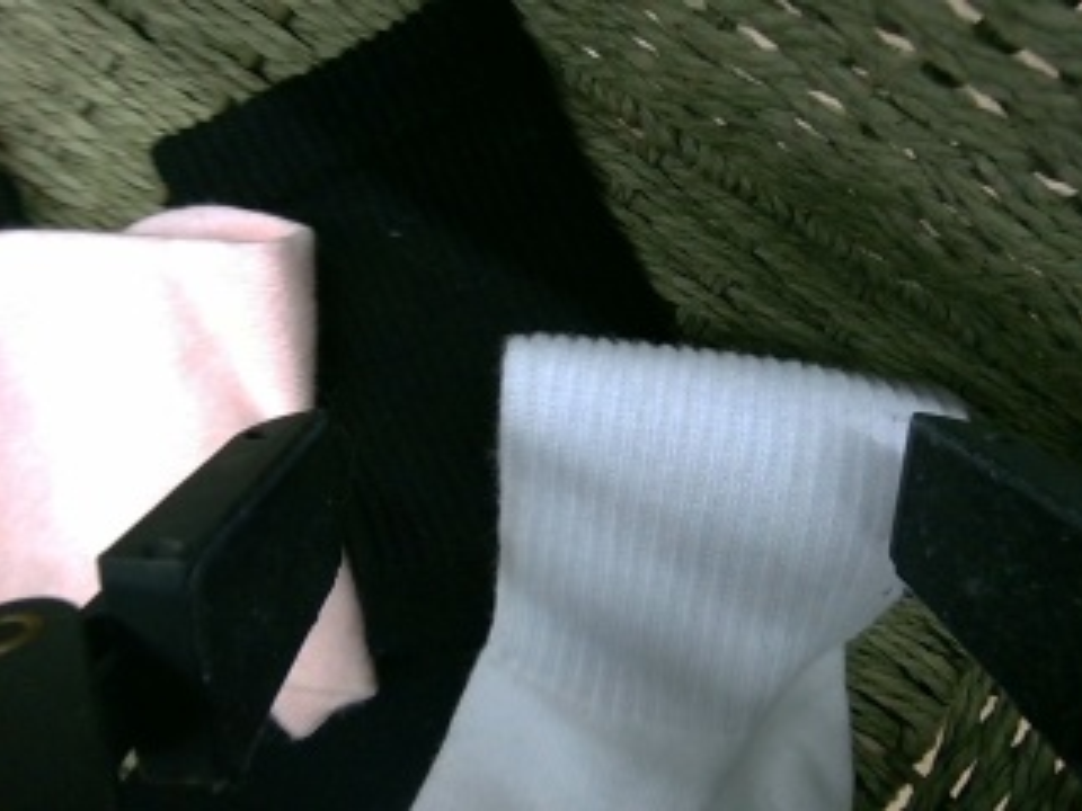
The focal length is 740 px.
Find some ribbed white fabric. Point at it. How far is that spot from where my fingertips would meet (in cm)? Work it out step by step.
Where the fingertips would meet: at (608, 448), depth ≈ 11.2 cm
Ribbed white fabric: at (701, 464), depth ≈ 11.0 cm
Ahead = object depth - fingertip depth = 11.0 - 11.2 = -0.2 cm
Right of the fingertips ≈ 1.4 cm
Down from the fingertips ≈ 0.2 cm
Total distance = sqrt(ahead^2 + right^2 + down^2) = sqrt((-0.2)^2 + 1.4^2 + 0.2^2) = 1.4 cm
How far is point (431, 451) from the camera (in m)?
0.14
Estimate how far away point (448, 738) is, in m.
0.13
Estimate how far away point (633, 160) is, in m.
0.14
